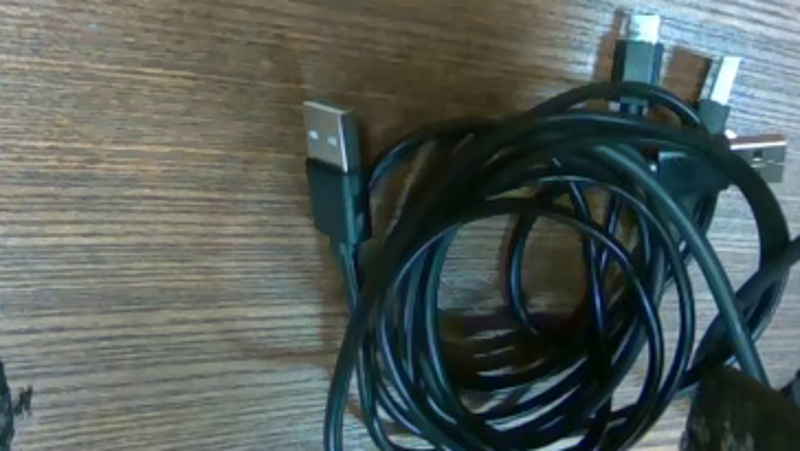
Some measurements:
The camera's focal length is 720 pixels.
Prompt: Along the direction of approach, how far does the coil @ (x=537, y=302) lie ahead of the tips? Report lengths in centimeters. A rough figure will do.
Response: 8 centimeters

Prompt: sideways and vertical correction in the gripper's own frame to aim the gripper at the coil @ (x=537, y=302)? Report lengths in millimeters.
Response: right 48 millimeters and down 49 millimeters

